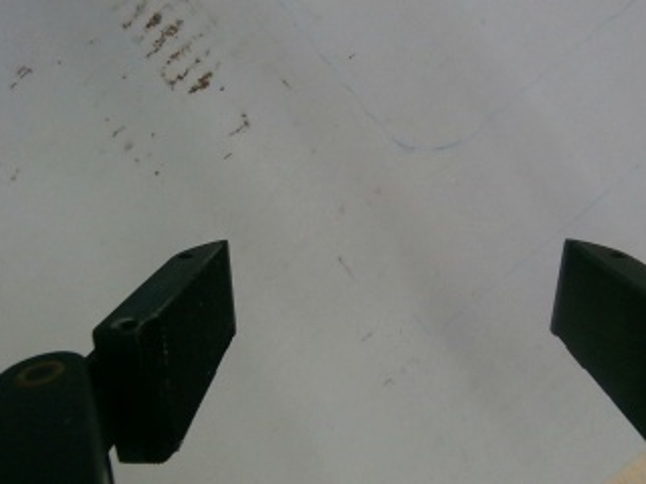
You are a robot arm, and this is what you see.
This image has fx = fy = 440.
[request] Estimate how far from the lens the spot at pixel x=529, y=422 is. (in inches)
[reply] It's about 9.1in away.
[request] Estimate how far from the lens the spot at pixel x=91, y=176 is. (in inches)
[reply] It's about 10.1in away.
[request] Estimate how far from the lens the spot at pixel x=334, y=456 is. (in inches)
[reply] It's about 9.5in away.
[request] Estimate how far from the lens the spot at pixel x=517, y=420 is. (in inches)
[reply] It's about 9.1in away.
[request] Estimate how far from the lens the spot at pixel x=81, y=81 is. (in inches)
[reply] It's about 10.1in away.
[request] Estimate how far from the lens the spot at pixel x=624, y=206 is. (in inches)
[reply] It's about 8.9in away.
